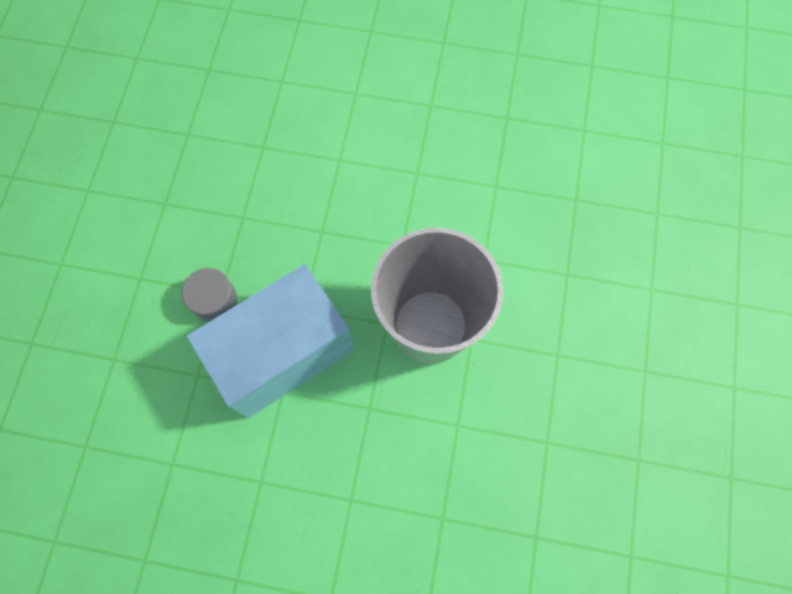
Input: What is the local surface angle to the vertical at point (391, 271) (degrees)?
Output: 8
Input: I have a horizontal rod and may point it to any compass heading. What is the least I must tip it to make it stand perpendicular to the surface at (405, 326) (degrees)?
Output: 90
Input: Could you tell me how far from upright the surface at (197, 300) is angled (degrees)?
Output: 90
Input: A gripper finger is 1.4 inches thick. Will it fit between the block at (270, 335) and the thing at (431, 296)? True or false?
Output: false
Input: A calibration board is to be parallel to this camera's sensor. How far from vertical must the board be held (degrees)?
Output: 72
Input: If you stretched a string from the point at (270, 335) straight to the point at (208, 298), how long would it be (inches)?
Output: 2.7
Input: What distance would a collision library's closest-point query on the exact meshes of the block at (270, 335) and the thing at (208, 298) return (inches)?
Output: 0.7
